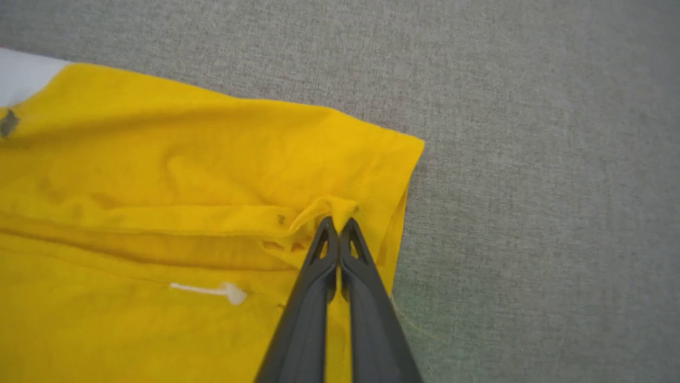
distance camera the spot at pixel (233,177)
(in cm)
Answer: About 11.1 cm.
Length of the straight line joining the spot at pixel (431,67) and the spot at pixel (138,323)? (in cm)
Answer: About 18.0 cm.
So how far is the spot at pixel (598,78) from the spot at pixel (195,249)? (in cm)
Answer: About 24.7 cm.
What's the range from the camera to the spot at pixel (244,267)? (in cm)
Answer: About 11.0 cm.
Give the depth of the spot at pixel (195,249) relative to the camera. (in cm)
Answer: About 10.8 cm.
